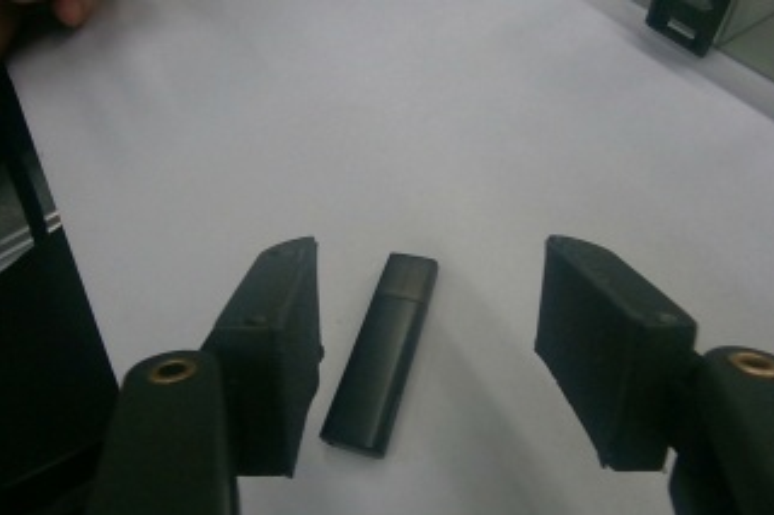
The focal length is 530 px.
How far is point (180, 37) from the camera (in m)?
0.256
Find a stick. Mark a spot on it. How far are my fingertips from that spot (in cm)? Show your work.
Where the fingertips would meet: pixel (435, 320), depth ≈ 11.2 cm
Stick: pixel (383, 354), depth ≈ 14.8 cm
Forward = object depth - fingertip depth = 14.8 - 11.2 = 3.6 cm
Right of the fingertips ≈ -1.2 cm
Down from the fingertips ≈ 1.2 cm
Straight-line distance = sqrt(forward^2 + right^2 + down^2) = sqrt(3.6^2 + (-1.2)^2 + 1.2^2) = 4.0 cm
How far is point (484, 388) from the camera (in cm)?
14.8
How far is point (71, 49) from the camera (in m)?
0.266
